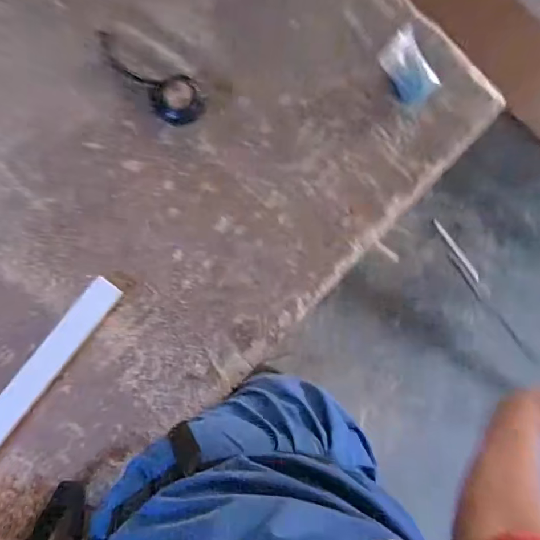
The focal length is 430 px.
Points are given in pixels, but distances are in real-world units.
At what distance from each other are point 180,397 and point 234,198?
10.91 inches

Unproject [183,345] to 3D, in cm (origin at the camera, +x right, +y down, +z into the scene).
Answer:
(-11.6, 10.1, 56.5)

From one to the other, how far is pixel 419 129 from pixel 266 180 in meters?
0.24

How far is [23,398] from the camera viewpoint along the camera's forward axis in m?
0.52

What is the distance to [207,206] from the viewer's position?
1.931ft

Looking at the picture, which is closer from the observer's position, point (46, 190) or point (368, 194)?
point (46, 190)

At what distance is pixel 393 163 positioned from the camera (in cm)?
63.9

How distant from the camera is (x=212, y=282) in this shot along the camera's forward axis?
0.58 meters

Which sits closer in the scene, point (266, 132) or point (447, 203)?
point (266, 132)

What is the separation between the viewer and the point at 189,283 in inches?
22.67

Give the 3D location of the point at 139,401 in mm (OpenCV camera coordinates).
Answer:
(-170, 171, 545)

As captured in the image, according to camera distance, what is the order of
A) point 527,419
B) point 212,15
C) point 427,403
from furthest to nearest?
point 427,403, point 212,15, point 527,419

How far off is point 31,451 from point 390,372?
3.780 feet

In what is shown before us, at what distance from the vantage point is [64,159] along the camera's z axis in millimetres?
567

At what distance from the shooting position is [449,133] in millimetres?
666

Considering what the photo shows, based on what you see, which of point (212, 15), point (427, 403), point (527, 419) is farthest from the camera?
point (427, 403)

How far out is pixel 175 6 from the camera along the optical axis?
2.003 ft

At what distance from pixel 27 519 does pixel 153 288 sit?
1.071ft

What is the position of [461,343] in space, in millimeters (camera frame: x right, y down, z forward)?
(627, 245, 1458)

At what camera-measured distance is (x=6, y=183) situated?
55.4cm

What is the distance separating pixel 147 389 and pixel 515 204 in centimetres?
140.8

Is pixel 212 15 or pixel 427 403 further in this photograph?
pixel 427 403

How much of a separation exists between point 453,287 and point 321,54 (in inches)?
41.75
